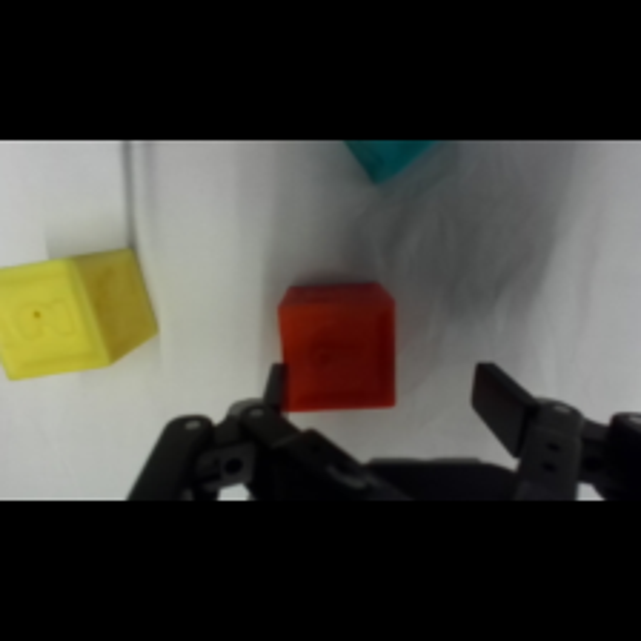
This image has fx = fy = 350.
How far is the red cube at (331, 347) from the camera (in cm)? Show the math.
Actual span ≈ 5.4 cm
Edge pixels: (281, 347), (393, 347)
Apparent span = 393 - 281 = 112 px
Depth = focal length × actual span / apparent span = 350 × 5.4 / 112 = 16.9 cm
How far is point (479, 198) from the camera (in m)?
0.196
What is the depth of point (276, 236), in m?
0.204
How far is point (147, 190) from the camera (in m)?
0.200
